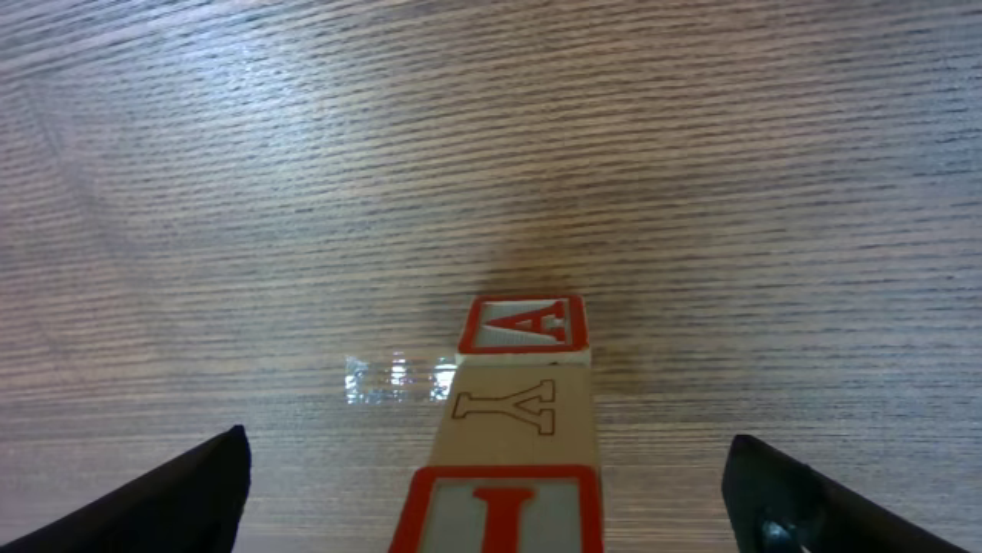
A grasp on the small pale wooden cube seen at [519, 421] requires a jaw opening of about 28 mm.
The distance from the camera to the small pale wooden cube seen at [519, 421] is 92 mm.
